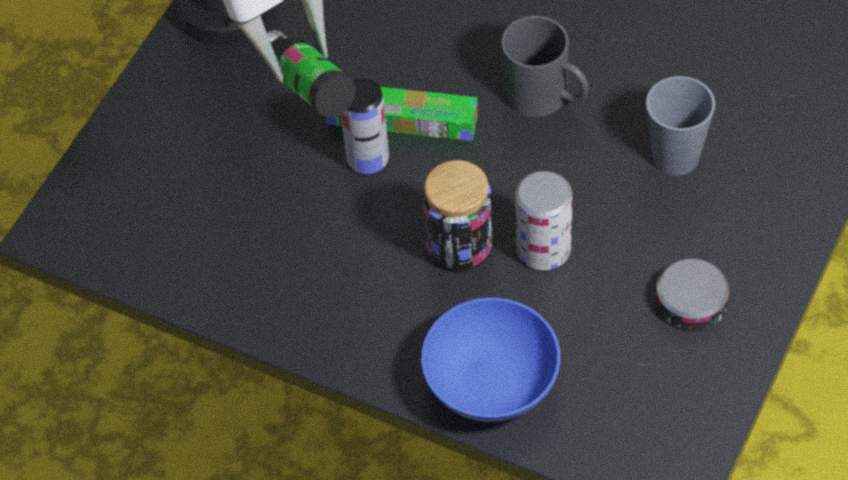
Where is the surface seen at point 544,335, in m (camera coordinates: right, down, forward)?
(0.141, 0.111, 2.531)

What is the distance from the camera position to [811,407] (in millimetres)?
3321

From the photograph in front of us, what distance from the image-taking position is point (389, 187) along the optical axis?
270.7 centimetres

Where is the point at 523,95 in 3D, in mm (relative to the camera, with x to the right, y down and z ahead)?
(125, -182, 2727)

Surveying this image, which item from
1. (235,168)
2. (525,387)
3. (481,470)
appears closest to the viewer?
(525,387)

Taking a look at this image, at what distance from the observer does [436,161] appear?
272.7 centimetres

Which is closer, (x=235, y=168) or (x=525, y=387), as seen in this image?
(x=525, y=387)

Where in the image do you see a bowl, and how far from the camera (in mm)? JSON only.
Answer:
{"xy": [490, 359], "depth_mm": 2557}

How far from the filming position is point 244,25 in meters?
2.29

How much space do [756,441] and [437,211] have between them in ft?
3.15

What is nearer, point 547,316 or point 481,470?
point 547,316

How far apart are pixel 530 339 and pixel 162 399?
3.262 feet

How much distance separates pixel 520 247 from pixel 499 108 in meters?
0.24

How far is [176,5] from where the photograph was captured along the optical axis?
9.353 ft

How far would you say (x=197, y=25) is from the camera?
282.5cm

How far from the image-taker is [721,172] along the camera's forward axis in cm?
269.8

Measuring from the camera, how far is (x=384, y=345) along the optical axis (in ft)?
8.46

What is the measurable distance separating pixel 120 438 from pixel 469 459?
540mm
